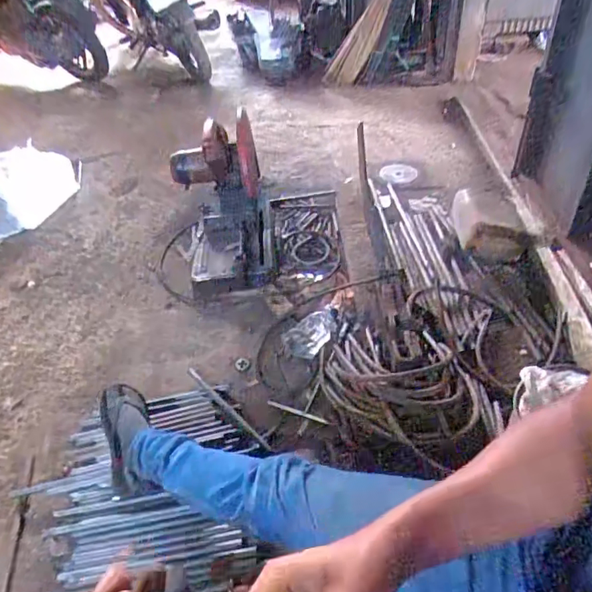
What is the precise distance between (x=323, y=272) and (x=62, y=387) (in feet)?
2.624

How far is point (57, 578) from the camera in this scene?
0.882m

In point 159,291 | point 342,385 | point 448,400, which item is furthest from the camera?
point 159,291

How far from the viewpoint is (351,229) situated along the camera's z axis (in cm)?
153.4

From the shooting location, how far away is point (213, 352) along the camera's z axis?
130.0 cm

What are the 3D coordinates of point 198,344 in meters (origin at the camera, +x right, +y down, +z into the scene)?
(-0.266, 0.133, 1.320)

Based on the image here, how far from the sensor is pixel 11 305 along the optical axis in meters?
1.520

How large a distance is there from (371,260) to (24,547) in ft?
3.633

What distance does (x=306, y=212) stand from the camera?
5.670ft

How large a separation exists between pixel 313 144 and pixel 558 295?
4.044 feet

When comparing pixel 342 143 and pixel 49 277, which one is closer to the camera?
pixel 49 277

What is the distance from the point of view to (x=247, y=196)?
1.606 meters

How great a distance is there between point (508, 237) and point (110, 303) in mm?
1228

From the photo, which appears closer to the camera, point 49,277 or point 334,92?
point 49,277

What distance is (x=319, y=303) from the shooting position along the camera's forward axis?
139.1 cm

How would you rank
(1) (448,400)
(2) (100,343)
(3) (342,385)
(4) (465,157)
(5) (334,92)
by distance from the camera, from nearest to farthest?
(1) (448,400) < (3) (342,385) < (2) (100,343) < (4) (465,157) < (5) (334,92)

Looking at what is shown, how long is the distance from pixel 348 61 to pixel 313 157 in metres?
0.762

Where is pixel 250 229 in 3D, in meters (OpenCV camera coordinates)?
(-0.159, -0.231, 1.701)

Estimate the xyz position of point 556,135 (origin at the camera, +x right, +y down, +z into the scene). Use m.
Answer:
(0.839, -0.517, 1.564)

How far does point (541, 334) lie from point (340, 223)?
66.3 centimetres

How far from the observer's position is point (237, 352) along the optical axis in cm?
128.2

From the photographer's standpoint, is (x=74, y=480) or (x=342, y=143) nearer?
(x=74, y=480)

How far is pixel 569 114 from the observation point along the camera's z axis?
60.59 inches
